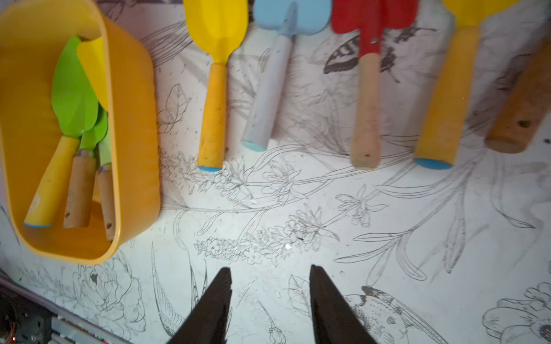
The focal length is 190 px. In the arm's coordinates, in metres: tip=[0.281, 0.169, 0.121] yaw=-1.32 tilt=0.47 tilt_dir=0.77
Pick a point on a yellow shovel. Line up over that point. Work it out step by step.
Yellow shovel: at (217, 19)
Going straight down, the gripper lands at: (298, 213)
Error right in the picture ≈ -0.087 m
Error up in the picture ≈ 0.191 m
Picture right, in the arm's axes = (cos(yaw), sin(yaw)) = (cos(-1.32), sin(-1.32)) = (0.248, -0.969)
Picture up, in the arm's axes = (-sin(yaw), cos(yaw)) = (0.969, 0.248)
Move = error right × picture right + error up × picture up = -0.087 × (0.248, -0.969) + 0.191 × (0.969, 0.248) = (0.164, 0.132) m
Target = tip + move = (0.281, 0.169) + (0.164, 0.132) = (0.445, 0.301) m
Length of the move = √(0.164² + 0.132²) = 0.211 m
Lined up before moving (within 0.02 m)? 0.211 ≥ 0.02, so no
